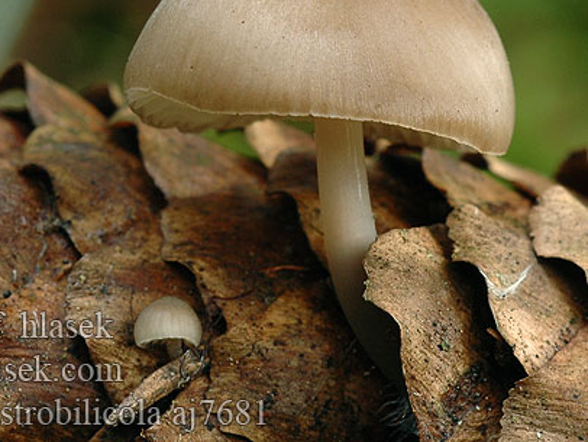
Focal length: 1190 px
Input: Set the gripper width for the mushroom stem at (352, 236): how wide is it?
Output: 3mm
